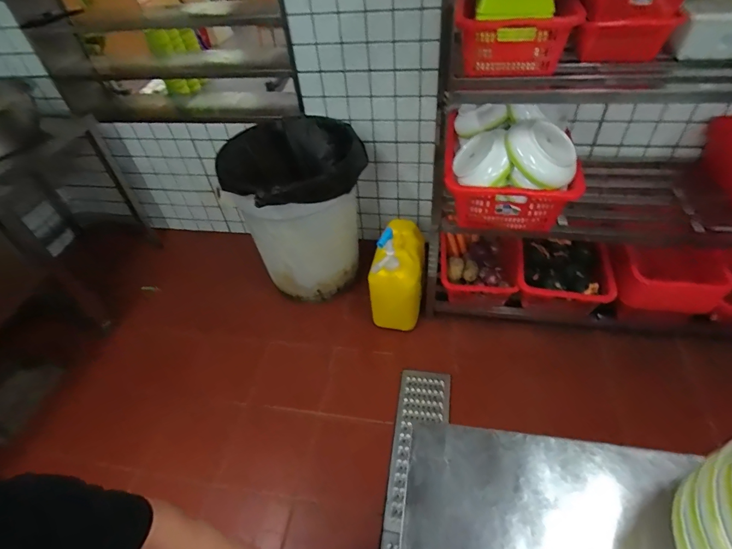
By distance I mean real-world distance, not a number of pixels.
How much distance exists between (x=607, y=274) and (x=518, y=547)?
1.230m

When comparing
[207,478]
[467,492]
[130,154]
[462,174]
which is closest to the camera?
[467,492]

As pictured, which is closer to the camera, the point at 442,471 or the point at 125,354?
the point at 442,471

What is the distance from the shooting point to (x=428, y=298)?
5.788ft

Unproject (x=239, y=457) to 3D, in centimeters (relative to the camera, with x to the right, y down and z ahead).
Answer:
(-47.1, 68.3, 150.6)

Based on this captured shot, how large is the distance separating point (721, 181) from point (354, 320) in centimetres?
160.7

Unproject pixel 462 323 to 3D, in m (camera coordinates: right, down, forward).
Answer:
(0.421, 0.214, 1.766)

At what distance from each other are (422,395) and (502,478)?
0.933 m

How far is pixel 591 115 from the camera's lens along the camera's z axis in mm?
1547

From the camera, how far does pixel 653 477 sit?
0.644m

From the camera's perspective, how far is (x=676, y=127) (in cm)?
154.9

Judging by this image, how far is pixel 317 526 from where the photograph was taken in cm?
131.5

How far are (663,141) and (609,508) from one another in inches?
60.68

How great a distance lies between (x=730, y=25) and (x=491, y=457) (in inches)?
48.59

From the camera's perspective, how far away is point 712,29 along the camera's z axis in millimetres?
1043

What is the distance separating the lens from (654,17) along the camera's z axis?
1044mm

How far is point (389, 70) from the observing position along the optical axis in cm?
153.5

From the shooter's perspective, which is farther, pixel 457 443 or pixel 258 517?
pixel 258 517

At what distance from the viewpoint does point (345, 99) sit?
1608mm

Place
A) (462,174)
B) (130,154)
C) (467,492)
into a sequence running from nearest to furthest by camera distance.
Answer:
(467,492) < (462,174) < (130,154)

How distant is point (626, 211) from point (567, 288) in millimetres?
344

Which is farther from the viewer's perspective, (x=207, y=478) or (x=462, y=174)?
(x=207, y=478)

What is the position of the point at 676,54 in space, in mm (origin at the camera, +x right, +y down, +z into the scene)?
(851, -603, 1109)
